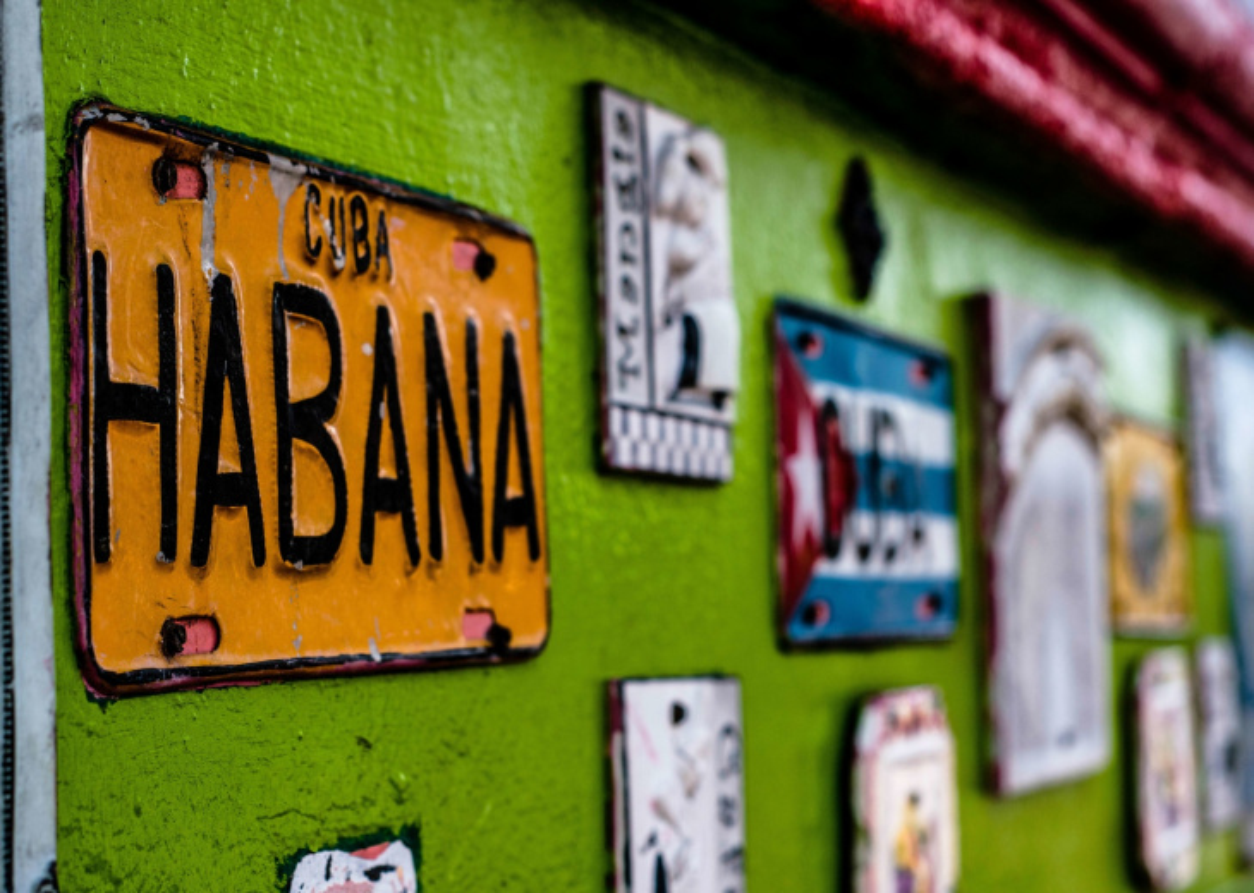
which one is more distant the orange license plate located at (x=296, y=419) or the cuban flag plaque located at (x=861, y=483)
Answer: I think the cuban flag plaque.
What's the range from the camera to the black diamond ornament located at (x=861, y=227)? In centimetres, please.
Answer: 82.6cm.
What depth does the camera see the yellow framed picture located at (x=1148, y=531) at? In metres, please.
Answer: The depth is 1.096m.
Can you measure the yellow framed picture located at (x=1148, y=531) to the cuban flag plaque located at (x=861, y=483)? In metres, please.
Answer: approx 0.357m
